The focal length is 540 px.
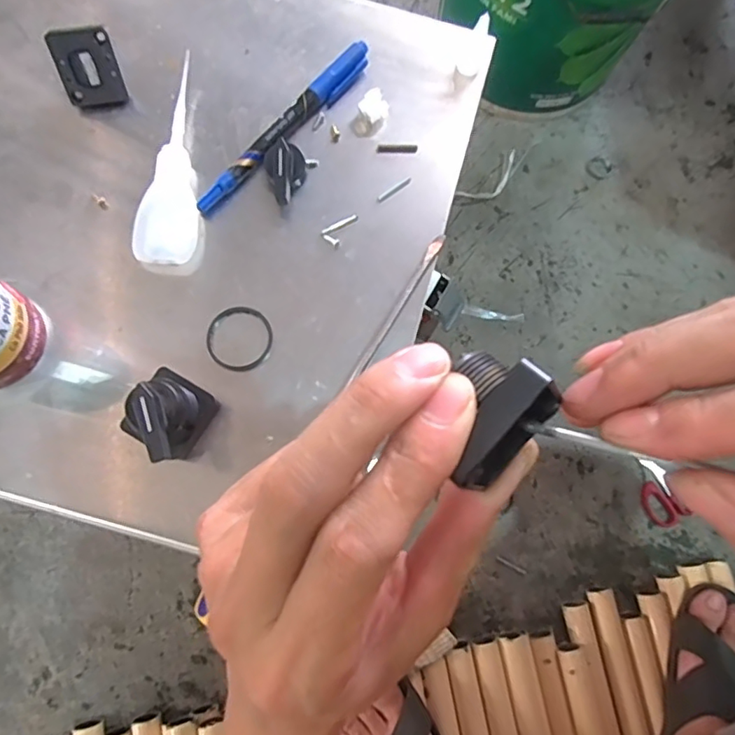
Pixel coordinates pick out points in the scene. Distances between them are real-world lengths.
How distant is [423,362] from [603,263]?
66.2cm

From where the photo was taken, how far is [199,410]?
0.257m

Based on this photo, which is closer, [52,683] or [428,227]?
[428,227]

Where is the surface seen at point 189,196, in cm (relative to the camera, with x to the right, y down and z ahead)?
(-9.7, -9.3, 29.4)

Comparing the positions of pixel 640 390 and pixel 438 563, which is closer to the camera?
pixel 640 390

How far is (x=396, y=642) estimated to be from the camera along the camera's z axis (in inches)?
6.39

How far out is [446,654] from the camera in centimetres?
55.0

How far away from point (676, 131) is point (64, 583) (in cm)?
98.8

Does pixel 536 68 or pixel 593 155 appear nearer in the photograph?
pixel 536 68

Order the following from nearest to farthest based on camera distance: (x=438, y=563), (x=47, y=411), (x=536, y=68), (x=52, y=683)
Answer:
(x=438, y=563) → (x=47, y=411) → (x=52, y=683) → (x=536, y=68)

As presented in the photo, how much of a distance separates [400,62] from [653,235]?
54.4 cm

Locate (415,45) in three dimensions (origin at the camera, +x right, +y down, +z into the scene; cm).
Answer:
(2.9, -19.7, 32.8)

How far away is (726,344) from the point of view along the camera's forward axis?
0.127 meters

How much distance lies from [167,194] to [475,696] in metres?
0.542

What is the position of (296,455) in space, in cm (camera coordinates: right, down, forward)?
(-1.6, 2.0, 12.4)

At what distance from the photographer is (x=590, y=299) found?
0.698 metres

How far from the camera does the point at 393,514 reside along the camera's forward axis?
12.4 centimetres

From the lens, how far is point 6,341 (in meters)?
0.245

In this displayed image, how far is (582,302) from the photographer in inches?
27.42

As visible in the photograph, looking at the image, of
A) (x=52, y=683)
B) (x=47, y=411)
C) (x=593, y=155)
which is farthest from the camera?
(x=593, y=155)

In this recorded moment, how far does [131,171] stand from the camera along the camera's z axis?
30.3 cm

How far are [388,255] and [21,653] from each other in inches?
23.29

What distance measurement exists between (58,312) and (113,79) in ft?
0.446
